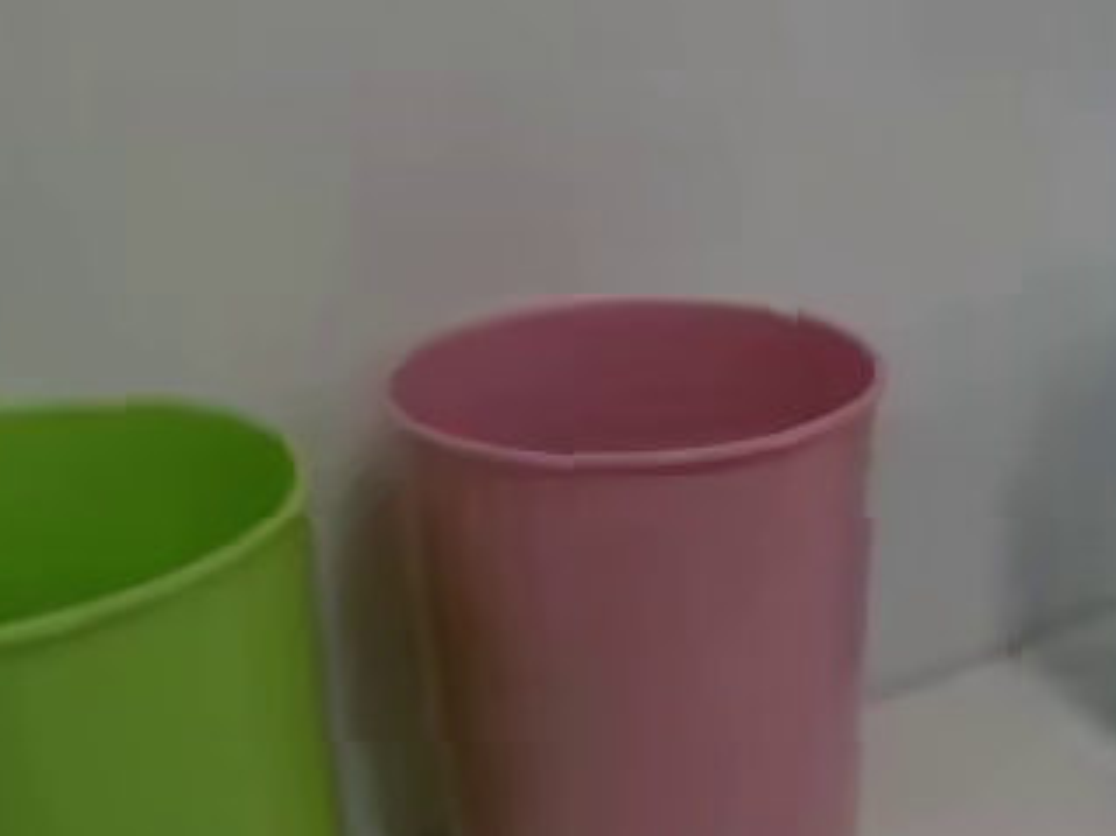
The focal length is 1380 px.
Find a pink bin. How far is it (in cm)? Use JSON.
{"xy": [645, 592], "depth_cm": 39.7}
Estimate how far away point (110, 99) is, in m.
0.419
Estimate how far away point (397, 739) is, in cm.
55.3
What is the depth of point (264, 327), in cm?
46.8
